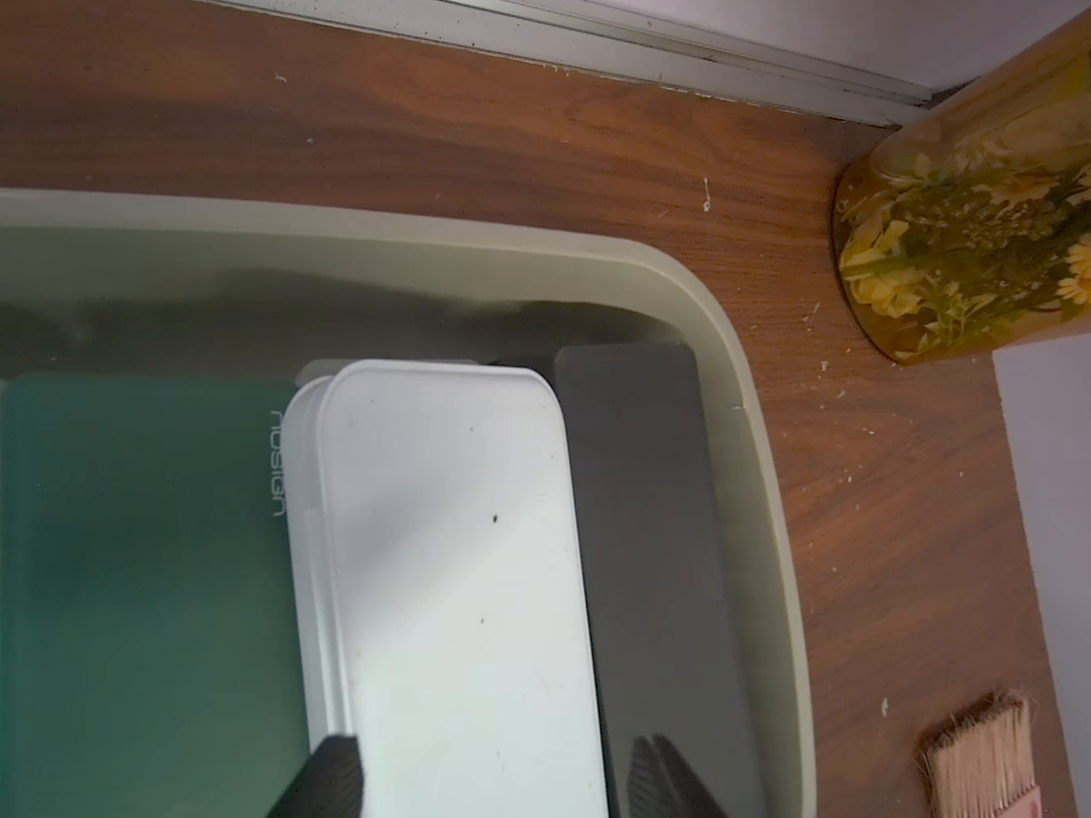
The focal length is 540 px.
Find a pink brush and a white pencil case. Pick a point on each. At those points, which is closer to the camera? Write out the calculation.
Pink brush: pixel (981, 785), depth ≈ 36.8 cm
White pencil case: pixel (451, 544), depth ≈ 15.6 cm
Depths: 15.6 < 36.8
Answer: white pencil case
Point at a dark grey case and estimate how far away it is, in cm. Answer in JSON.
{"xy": [641, 503], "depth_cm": 19.6}
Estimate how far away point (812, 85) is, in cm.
36.0
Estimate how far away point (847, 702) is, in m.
0.32
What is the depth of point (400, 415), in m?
0.15
